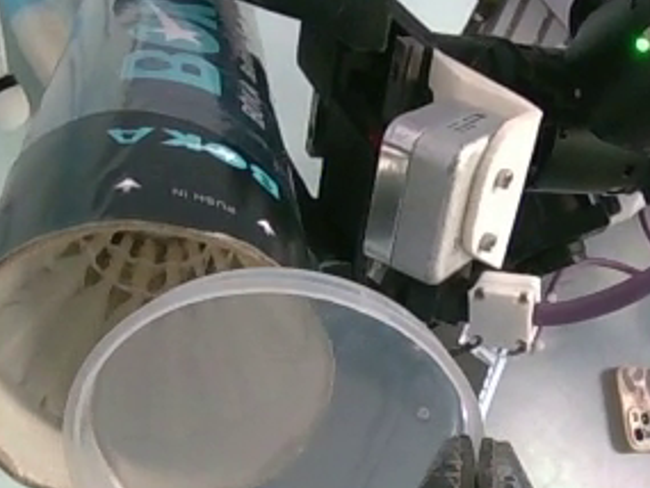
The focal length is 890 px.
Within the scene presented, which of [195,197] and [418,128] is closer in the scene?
[195,197]

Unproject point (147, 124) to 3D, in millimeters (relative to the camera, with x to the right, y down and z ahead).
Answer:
(-36, -24, 197)

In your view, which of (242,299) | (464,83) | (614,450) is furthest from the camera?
(614,450)

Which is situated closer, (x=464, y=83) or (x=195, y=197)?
(x=195, y=197)

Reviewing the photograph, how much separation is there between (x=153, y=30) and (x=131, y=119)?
0.233 ft

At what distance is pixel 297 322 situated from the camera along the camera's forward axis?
0.480ft

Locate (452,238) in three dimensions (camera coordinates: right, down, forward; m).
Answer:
(0.035, -0.002, 0.244)

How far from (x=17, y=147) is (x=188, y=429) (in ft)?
1.28

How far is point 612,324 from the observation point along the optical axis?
2.450 ft

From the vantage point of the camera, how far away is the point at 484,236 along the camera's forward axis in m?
0.25

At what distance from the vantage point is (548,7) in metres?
0.85

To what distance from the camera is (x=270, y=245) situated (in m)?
0.17

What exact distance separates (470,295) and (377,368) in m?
0.11

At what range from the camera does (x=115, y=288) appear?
0.18 meters

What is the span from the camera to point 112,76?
0.23 meters

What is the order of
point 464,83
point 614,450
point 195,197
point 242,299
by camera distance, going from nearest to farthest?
1. point 242,299
2. point 195,197
3. point 464,83
4. point 614,450

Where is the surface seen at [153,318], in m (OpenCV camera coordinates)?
(-0.026, 0.012, 0.142)

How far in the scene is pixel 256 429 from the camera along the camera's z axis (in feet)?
0.51

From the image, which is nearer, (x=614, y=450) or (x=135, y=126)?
(x=135, y=126)

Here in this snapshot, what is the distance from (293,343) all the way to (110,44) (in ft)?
0.44

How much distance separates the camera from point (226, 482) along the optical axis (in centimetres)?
15.5

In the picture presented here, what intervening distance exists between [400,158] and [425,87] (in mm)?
56

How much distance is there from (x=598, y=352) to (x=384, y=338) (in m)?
0.63
